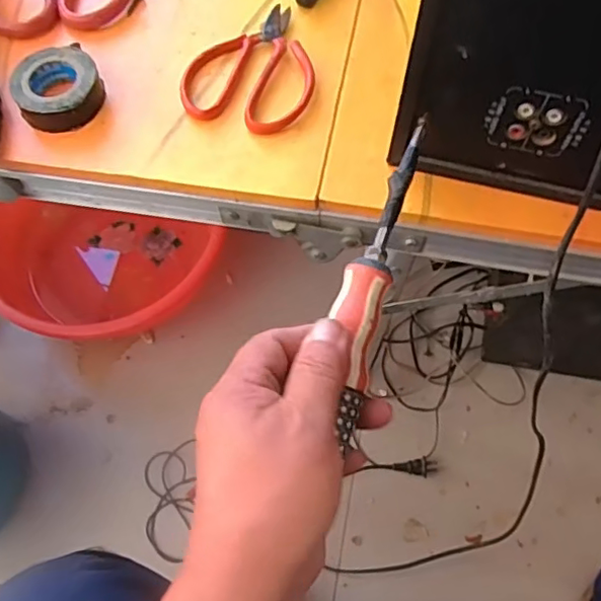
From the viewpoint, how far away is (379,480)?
79.6 cm

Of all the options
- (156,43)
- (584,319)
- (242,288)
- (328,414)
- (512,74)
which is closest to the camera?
(328,414)

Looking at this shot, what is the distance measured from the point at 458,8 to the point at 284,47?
15.5 centimetres

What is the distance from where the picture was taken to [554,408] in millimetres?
832

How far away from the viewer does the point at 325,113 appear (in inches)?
15.03

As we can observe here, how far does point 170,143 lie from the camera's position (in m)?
0.377

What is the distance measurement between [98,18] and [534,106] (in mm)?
293

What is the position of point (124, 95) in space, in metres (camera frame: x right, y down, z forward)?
(-0.115, -0.132, 0.393)

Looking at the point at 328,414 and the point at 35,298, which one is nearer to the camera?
the point at 328,414

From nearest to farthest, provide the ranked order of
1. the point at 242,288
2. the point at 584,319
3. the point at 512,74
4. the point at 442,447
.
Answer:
1. the point at 512,74
2. the point at 584,319
3. the point at 442,447
4. the point at 242,288

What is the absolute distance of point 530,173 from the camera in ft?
1.126

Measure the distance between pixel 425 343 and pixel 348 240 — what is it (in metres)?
0.543

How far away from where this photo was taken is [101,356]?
0.878 metres

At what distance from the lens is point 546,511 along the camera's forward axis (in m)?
0.783

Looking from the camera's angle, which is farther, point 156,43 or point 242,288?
point 242,288

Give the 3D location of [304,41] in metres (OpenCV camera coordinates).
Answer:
(0.002, -0.170, 0.407)

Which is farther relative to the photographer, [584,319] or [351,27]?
[584,319]

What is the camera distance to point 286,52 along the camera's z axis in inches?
15.69

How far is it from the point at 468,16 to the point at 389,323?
63.5 centimetres

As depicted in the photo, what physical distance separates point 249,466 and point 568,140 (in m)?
0.233

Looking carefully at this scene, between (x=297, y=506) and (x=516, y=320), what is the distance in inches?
23.71

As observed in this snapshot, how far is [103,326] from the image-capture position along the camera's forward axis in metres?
0.771

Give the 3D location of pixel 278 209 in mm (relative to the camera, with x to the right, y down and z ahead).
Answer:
(-14, -54, 362)
